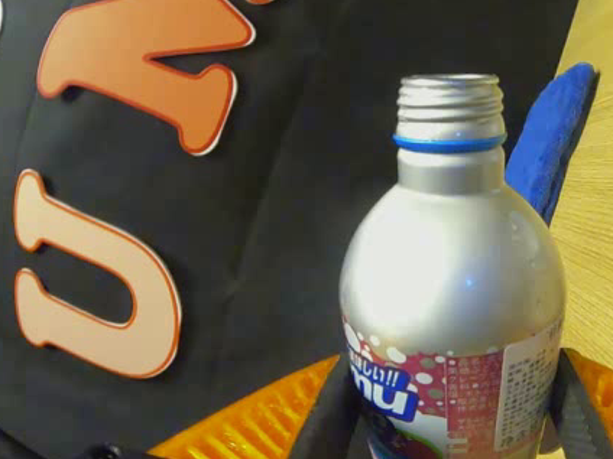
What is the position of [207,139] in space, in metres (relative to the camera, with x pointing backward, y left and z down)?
(-0.522, 0.119, -0.113)

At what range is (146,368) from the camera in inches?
22.41

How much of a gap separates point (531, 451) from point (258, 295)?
0.452 metres

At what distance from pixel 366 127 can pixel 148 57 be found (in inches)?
11.33

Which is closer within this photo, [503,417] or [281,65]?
[503,417]

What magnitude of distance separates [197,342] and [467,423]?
506mm

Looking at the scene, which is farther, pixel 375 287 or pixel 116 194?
pixel 116 194

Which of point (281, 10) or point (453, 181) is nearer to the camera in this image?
point (453, 181)

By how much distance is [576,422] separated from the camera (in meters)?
0.094

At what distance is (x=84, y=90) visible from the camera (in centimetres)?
52.0

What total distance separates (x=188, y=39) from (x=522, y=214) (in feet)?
1.679

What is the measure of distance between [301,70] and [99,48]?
0.268 metres

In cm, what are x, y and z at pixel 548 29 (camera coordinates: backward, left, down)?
(-46.3, -28.9, -28.2)

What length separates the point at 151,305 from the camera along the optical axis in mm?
555

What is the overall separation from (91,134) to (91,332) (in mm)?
285

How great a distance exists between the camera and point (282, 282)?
1.795 feet

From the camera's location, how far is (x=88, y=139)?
52.8 centimetres

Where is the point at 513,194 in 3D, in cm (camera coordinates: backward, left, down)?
(-9.9, -4.8, -0.9)

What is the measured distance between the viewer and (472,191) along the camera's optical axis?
9.4 cm

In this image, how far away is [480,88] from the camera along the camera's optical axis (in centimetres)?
8.7

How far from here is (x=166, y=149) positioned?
0.527m
